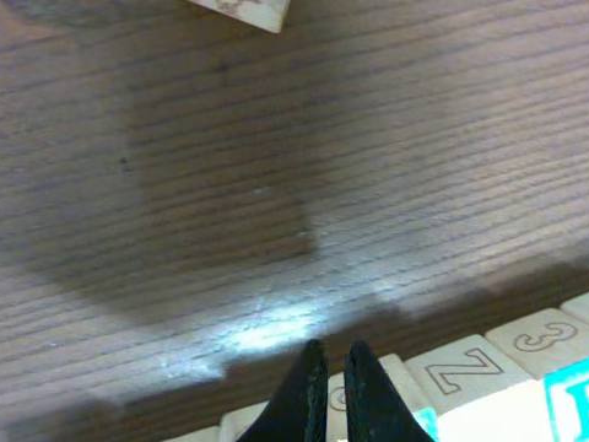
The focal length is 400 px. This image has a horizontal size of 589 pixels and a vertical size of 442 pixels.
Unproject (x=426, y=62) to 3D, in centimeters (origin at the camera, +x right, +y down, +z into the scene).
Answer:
(4.0, -4.8, 11.7)

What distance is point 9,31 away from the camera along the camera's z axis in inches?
4.31

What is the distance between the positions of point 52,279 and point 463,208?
0.125 metres

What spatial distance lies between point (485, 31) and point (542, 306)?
0.308ft

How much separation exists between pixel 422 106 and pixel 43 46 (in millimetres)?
105

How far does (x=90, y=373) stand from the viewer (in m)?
0.124

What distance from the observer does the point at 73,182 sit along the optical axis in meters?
0.116

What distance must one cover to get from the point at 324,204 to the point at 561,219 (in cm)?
8.2

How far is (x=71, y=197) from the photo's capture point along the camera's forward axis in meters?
0.116

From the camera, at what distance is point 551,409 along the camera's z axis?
10.3 centimetres

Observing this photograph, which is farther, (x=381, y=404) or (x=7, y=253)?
(x=7, y=253)

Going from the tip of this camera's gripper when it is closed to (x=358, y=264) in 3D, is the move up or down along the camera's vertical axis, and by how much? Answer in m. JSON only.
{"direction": "up", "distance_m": 0.020}

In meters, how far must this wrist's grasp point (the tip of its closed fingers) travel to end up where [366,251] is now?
0.041

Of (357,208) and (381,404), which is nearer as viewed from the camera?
(381,404)

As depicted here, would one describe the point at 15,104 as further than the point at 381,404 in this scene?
Yes

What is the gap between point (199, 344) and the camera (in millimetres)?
125

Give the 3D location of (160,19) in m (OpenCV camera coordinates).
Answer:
(-0.036, -0.055, 0.111)

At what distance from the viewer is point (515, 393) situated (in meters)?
0.102

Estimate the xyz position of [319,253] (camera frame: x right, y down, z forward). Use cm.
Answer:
(0.8, 1.0, 12.3)

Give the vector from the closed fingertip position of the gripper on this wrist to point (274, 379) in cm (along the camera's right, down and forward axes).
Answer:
(-1.5, 1.7, 3.3)

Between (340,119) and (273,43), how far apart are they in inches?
1.12

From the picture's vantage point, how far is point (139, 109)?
114mm

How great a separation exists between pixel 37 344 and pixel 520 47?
171mm

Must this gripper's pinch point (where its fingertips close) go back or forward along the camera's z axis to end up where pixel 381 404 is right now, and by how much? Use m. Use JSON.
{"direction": "back", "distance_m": 0.030}

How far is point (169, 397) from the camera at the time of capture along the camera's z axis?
127mm
